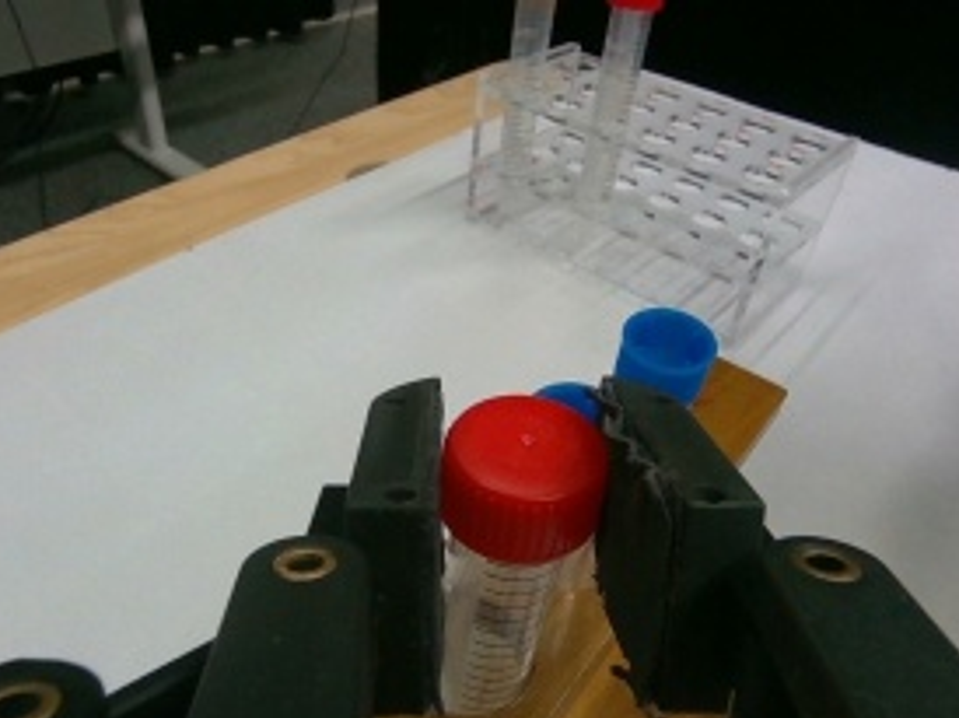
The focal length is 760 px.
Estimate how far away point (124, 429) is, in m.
0.277
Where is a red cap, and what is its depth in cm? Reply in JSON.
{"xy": [523, 450], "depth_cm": 8.7}
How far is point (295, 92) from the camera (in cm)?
210.2
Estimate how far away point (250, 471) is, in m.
0.266
